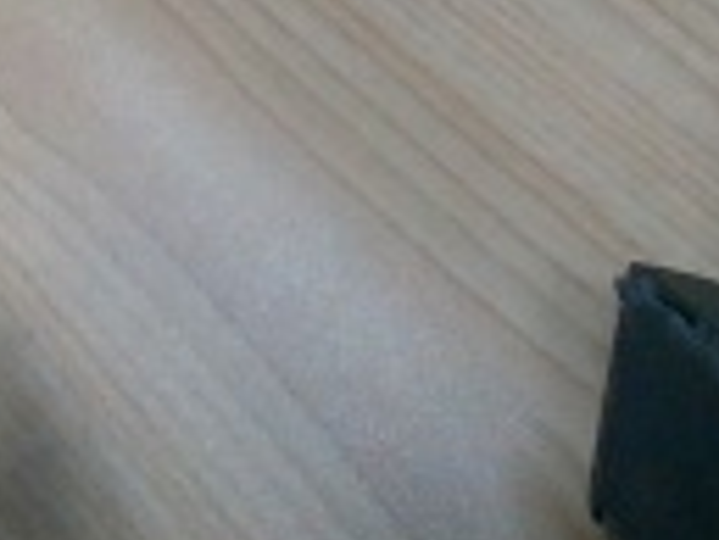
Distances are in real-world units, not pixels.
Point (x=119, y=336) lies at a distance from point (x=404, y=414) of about 0.028 m.
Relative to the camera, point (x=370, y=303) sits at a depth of 0.121 m.
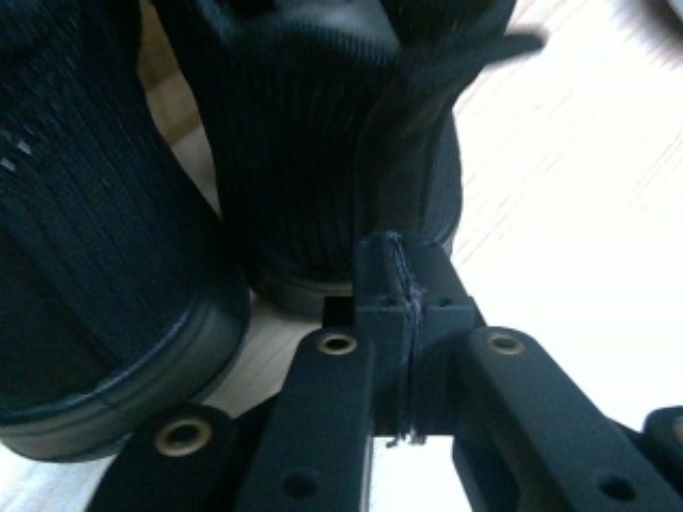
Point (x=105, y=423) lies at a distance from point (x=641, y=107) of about 0.254 m.
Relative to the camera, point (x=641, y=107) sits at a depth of 0.215 m.
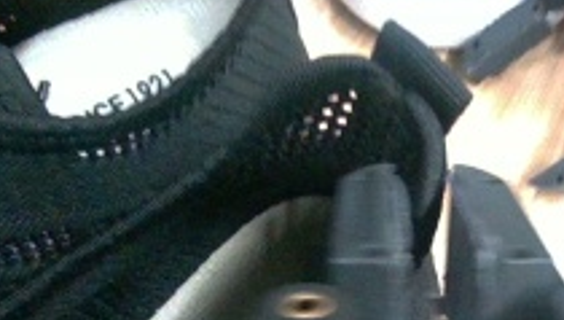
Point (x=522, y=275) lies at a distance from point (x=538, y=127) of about 0.187 m.
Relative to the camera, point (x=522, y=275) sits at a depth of 0.078 m.
